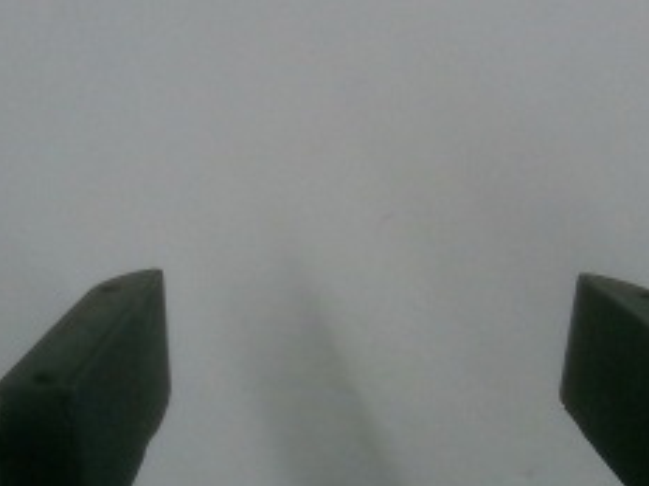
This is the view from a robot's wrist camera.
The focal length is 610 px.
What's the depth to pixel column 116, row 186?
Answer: Around 175 millimeters.
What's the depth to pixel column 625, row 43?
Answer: Around 219 millimeters.
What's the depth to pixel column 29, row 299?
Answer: Around 161 millimeters.
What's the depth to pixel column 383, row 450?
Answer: Around 161 millimeters.
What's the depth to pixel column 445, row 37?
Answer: Around 209 millimeters.
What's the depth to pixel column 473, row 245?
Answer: Around 184 millimeters.
